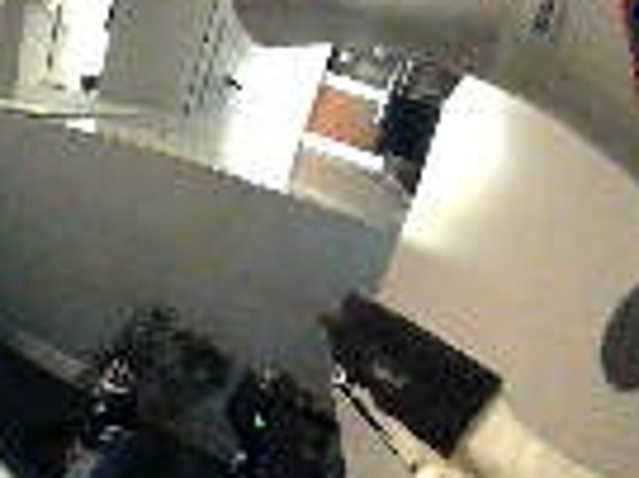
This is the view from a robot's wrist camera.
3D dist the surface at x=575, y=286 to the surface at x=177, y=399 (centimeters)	237
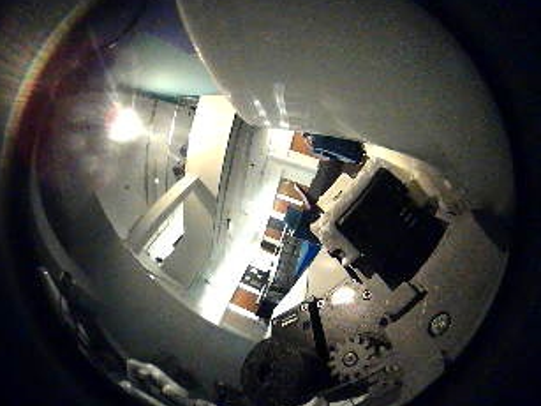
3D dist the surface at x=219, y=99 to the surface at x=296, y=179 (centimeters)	414
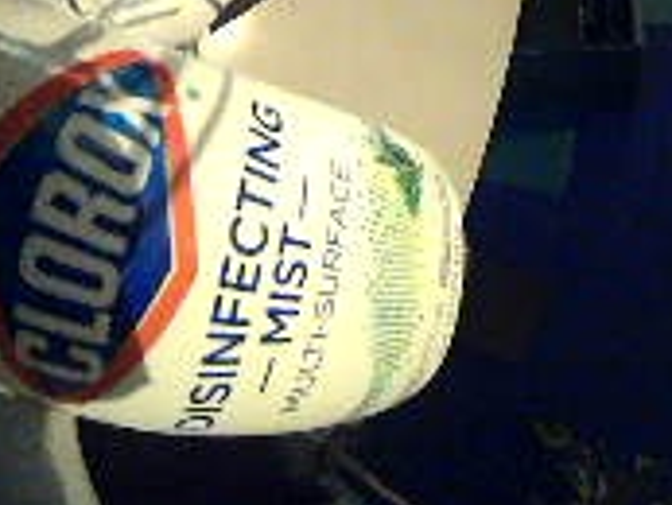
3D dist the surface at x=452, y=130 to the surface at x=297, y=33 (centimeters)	27
